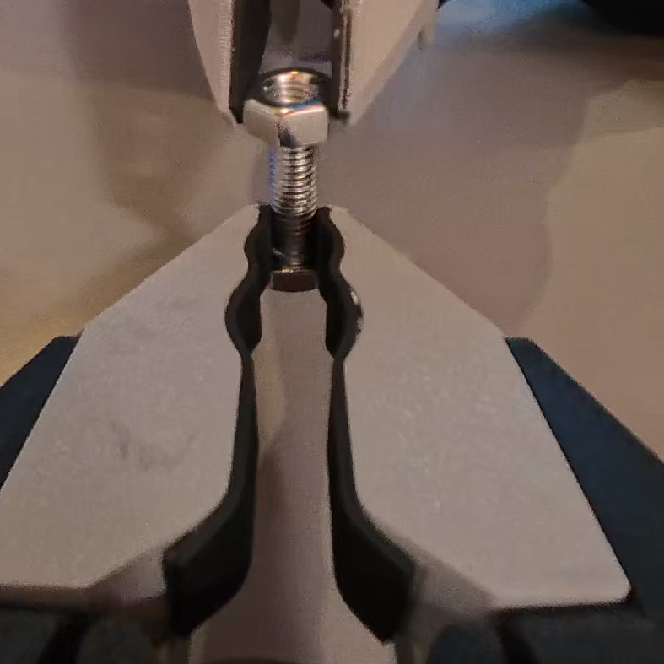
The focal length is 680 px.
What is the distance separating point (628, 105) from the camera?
283 millimetres

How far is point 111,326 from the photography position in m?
0.096

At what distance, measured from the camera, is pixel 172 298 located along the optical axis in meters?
0.102

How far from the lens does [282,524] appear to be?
0.576 feet

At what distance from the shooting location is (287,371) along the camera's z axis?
0.645 feet

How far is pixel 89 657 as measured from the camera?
0.060 metres

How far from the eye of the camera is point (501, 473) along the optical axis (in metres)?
0.079

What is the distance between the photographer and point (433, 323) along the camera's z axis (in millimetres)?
99

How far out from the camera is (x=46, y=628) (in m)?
0.062
